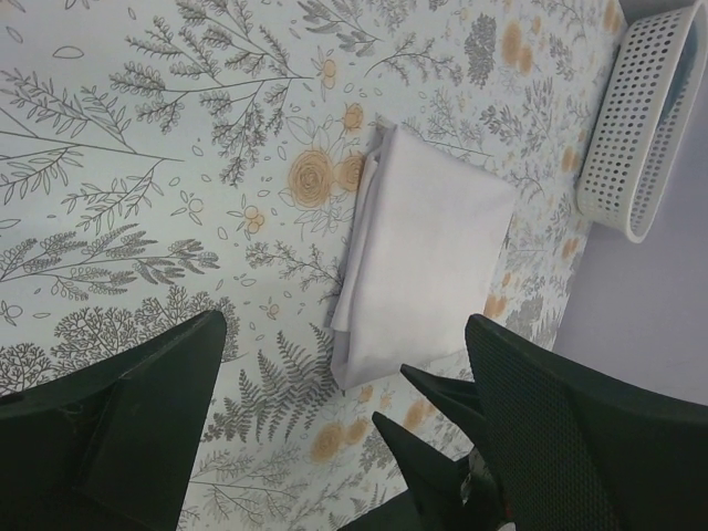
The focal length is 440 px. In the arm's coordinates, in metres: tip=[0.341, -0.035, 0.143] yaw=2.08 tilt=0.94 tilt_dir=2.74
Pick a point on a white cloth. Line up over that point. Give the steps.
White cloth: at (431, 215)
Going straight down, the gripper lands at: (166, 243)
Gap right in the image ≈ 0.220 m
Gap up in the image ≈ -0.019 m, ignoring height (the point only appears above the landing spot because of the viewpoint)
Image right, in the arm's axes = (cos(yaw), sin(yaw)) = (cos(2.08), sin(2.08)) = (-0.487, 0.873)
Image up, in the arm's axes = (-sin(yaw), cos(yaw)) = (-0.873, -0.487)
Move = gap right × image right + gap up × image up = 0.220 × (-0.487, 0.873) + (-0.019) × (-0.873, -0.487) = (-0.091, 0.201) m
Goal = tip + move = (0.341, -0.035) + (-0.091, 0.201) = (0.250, 0.166) m
Length of the move = √((-0.091)² + 0.201²) = 0.221 m
Lined up before the move (within 0.02 m)? 0.221 ≥ 0.02, so no
